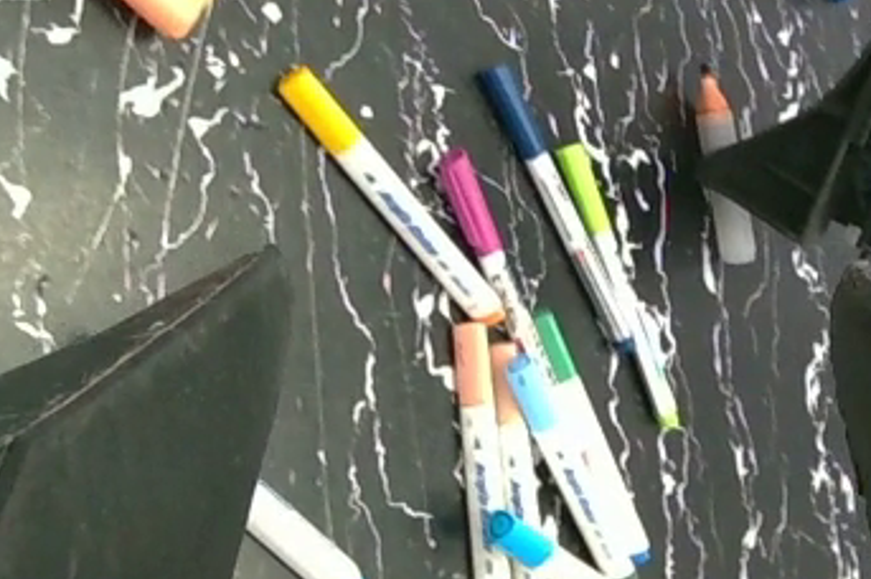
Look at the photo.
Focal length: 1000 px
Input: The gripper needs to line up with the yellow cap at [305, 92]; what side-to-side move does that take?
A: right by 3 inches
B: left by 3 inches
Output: B
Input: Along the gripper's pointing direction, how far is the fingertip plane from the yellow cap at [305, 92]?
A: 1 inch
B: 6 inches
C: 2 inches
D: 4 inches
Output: B
